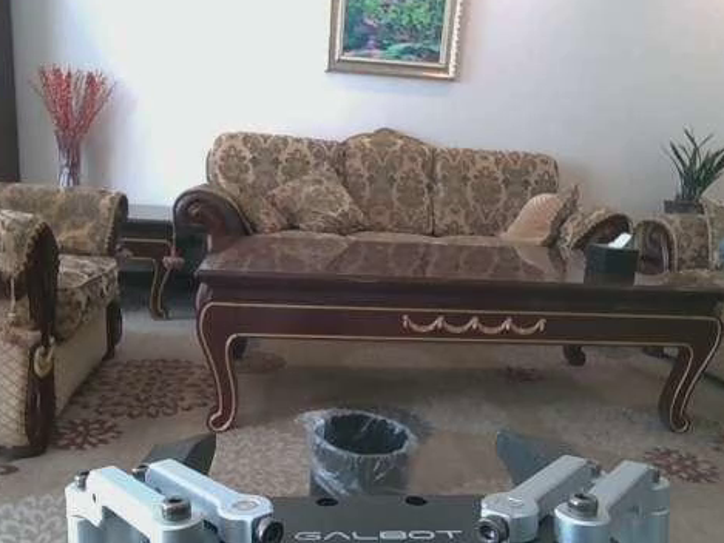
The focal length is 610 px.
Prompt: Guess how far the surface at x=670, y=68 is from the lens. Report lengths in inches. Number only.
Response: 158.9

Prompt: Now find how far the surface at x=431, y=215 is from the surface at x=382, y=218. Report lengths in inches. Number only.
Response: 11.7

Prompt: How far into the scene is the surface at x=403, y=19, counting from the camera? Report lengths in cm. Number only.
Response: 371.2

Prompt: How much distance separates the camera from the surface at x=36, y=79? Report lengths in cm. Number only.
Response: 345.4

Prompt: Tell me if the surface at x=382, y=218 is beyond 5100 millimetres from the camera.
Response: No

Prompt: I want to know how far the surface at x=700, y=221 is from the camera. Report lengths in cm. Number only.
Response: 279.8

